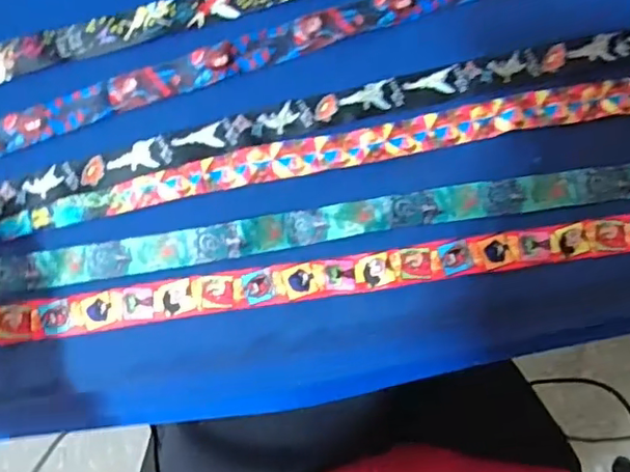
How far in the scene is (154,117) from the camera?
1.076ft

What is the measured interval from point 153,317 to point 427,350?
17.0 centimetres

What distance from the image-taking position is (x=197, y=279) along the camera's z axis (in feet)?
1.055

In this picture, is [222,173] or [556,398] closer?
[222,173]

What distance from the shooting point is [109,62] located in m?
0.329

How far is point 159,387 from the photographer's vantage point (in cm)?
35.0

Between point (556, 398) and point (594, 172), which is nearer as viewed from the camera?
point (594, 172)

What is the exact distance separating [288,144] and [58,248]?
13.5cm

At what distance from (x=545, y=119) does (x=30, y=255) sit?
28.9 centimetres

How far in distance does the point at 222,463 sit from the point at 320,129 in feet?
0.744

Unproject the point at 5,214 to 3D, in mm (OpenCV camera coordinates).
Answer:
(-166, -12, 318)

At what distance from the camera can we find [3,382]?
0.315m

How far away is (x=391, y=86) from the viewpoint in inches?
13.15

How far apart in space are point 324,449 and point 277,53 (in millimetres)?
250

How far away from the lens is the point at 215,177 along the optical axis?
32.5cm

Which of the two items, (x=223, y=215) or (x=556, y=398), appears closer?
(x=223, y=215)

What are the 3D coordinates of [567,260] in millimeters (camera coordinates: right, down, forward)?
(138, 14, 334)

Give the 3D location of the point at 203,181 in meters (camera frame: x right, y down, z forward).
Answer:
(-0.060, -0.030, 0.324)

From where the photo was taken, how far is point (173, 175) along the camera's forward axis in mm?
323

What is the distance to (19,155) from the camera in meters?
0.319
